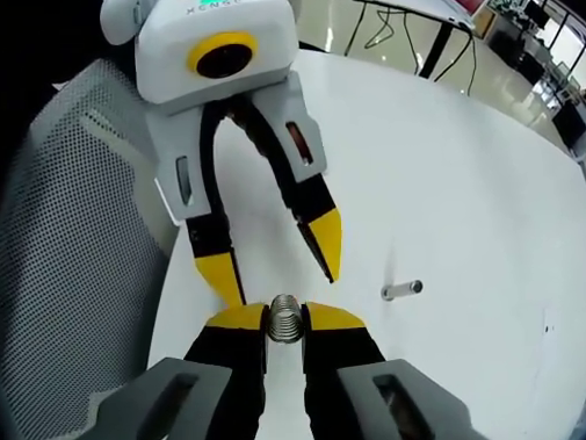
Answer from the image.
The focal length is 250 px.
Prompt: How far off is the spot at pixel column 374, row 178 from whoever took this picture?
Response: Approximately 286 mm

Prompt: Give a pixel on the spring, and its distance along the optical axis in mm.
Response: column 287, row 319, 108 mm

